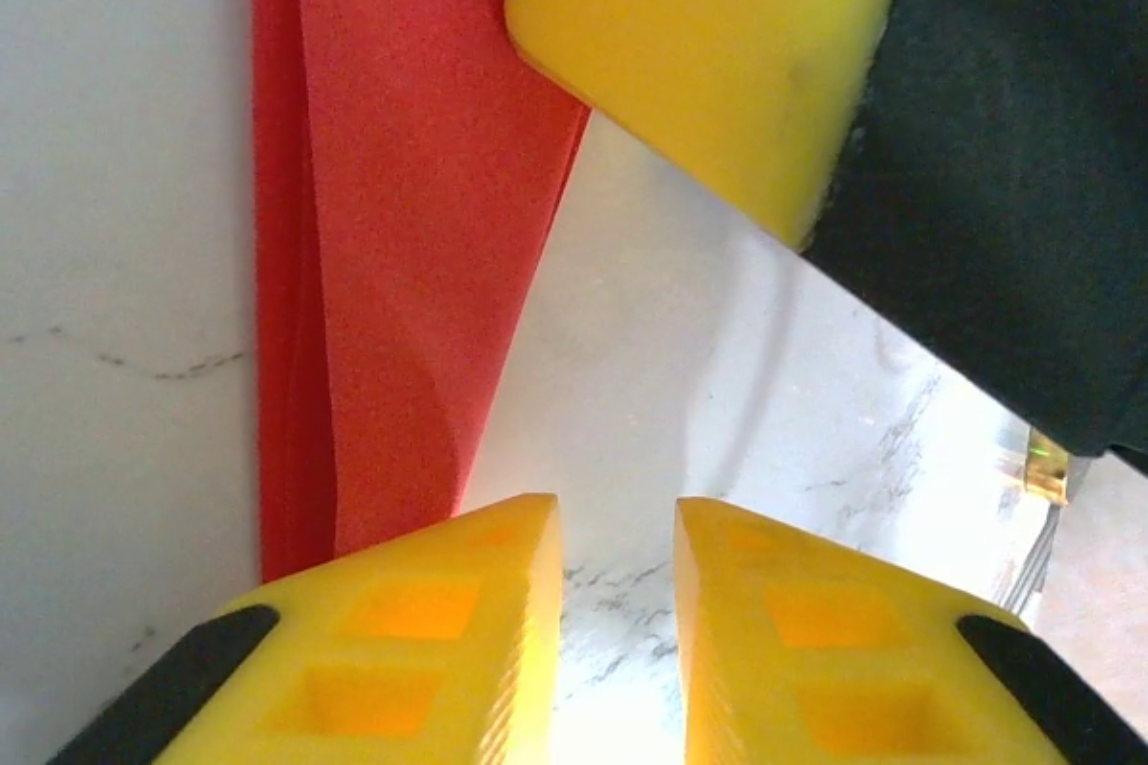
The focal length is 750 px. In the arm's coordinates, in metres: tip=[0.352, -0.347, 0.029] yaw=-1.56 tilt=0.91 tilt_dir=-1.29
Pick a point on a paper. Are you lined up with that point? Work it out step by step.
Paper: pixel (384, 229)
Spot straight below the gripper: (529, 492)
Error right in the picture: about -0.021 m
Error up in the picture: about 0.041 m
Picture right, in the arm's axes = (cos(yaw), sin(yaw)) = (cos(-1.56), sin(-1.56)) = (0.011, -1.000)
Picture up, in the arm's axes = (-sin(yaw), cos(yaw)) = (1.000, 0.011)
Move = error right * picture right + error up * picture up = -0.021 * (0.011, -1.000) + 0.041 * (1.000, 0.011) = (0.041, 0.021) m
Target = tip + move = (0.352, -0.347) + (0.041, 0.021) = (0.393, -0.326) m
Length of the move = sqrt(0.041^2 + 0.021^2) = 0.046 m
Lined up (within 0.02 m)? 0.046 >= 0.02, so no
